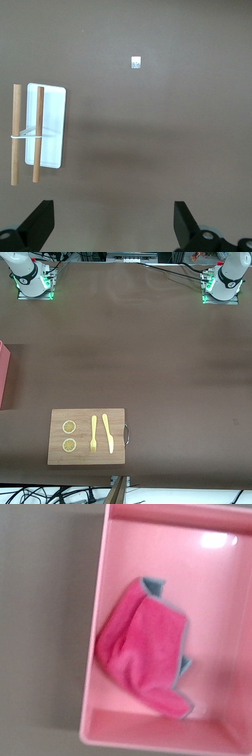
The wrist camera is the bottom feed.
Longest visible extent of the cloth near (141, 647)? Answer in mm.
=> About 196 mm, I think.
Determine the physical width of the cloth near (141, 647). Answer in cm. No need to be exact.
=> My estimate is 14 cm.
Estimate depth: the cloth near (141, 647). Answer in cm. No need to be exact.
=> 56 cm.
